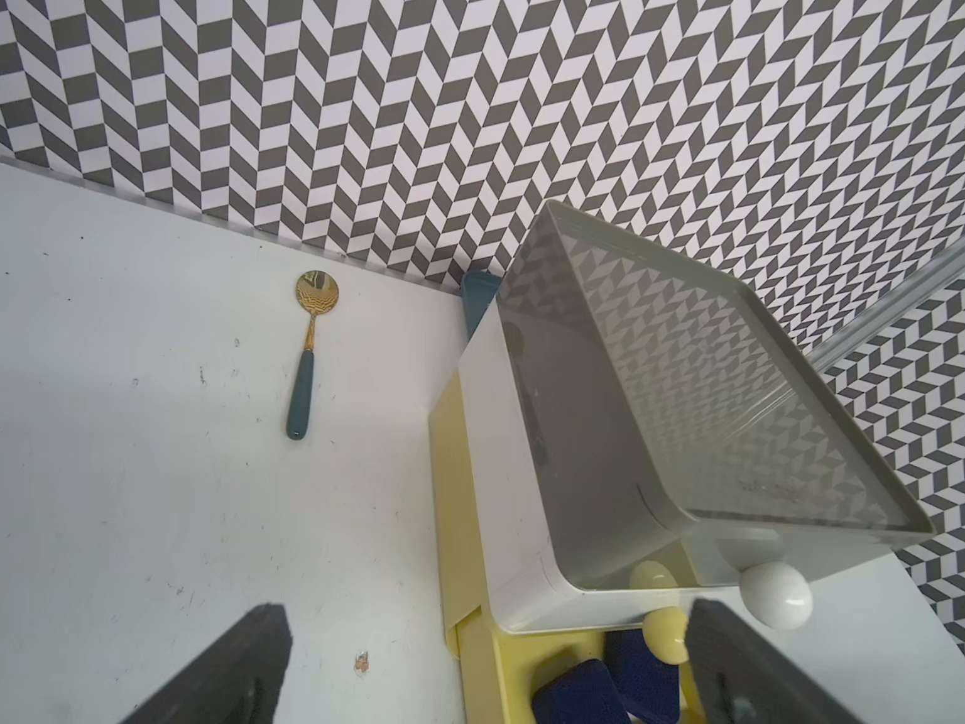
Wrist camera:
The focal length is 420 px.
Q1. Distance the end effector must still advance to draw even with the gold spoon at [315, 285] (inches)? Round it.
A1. 14

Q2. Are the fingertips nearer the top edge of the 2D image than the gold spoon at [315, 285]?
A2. No

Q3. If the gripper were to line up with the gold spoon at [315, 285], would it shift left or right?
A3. left

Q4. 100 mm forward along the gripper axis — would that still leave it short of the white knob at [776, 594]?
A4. No

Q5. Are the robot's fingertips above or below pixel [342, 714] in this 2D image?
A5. Above

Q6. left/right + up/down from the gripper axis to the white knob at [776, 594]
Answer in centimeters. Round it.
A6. 14 right, 9 down

